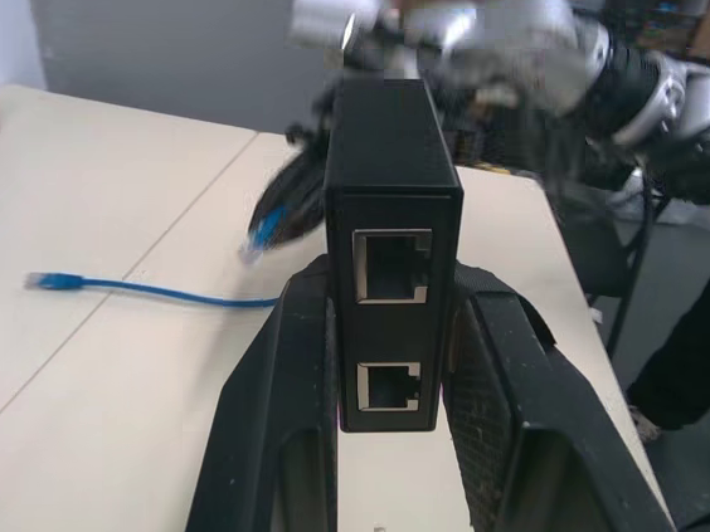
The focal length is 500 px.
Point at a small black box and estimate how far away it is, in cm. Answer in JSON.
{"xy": [392, 191], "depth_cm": 7.3}
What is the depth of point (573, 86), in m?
0.30
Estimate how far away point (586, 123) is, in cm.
31.6
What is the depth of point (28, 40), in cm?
83.5
